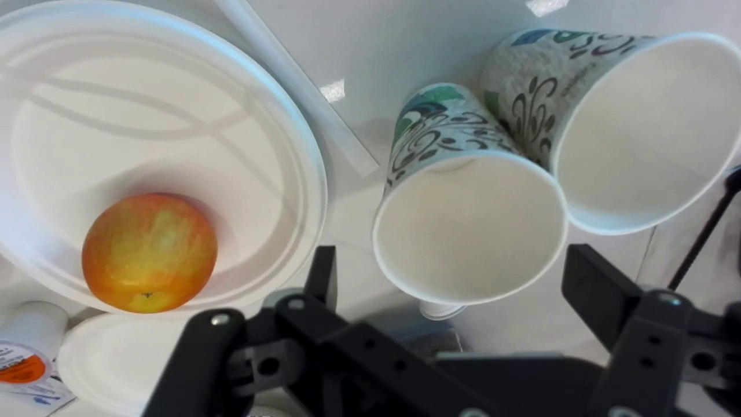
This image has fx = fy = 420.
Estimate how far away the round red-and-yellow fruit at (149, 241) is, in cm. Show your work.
True span ~ 7.8 cm
Endpoints: (149, 193), (149, 313)
Apparent span = 313 - 193 = 120 px
Depth = focal length * true span / apparent span = 420 * 7.8 / 120 = 27.3 cm
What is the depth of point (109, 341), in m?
0.35
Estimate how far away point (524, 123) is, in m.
0.20
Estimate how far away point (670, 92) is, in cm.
19.6
